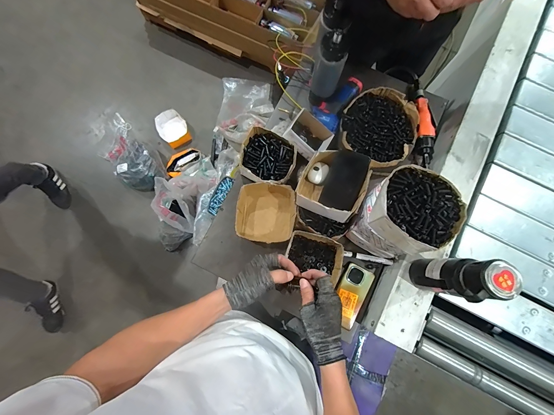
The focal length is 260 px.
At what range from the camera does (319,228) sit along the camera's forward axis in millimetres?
662

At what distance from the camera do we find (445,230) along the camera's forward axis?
1.575 feet

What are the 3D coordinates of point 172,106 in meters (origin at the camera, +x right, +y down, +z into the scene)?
(-0.598, -0.575, 1.494)

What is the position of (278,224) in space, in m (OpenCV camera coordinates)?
(0.005, 0.049, 0.737)

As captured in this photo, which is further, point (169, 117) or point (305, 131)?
point (169, 117)

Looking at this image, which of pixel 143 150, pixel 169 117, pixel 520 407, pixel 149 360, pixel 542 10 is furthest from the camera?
pixel 169 117

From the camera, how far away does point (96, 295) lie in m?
1.24

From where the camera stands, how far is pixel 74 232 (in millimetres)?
1456

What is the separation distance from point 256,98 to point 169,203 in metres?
0.71

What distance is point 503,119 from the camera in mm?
739

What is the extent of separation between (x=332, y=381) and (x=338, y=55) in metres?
0.69

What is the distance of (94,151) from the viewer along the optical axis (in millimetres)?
1493

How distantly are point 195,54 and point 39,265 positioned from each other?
4.876ft

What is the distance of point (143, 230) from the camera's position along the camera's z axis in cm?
129.3

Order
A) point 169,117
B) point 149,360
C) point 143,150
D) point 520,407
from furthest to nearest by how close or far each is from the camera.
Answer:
point 169,117 → point 143,150 → point 520,407 → point 149,360

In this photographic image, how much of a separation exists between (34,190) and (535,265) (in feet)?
6.37

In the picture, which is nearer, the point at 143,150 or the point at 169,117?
the point at 143,150

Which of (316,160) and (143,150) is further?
(143,150)

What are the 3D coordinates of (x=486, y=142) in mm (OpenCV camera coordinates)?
(584, -182, 719)

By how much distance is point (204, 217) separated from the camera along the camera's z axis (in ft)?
3.50

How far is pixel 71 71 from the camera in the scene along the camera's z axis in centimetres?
135.9

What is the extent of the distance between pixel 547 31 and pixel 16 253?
246.7cm

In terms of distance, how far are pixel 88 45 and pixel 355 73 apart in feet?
4.79
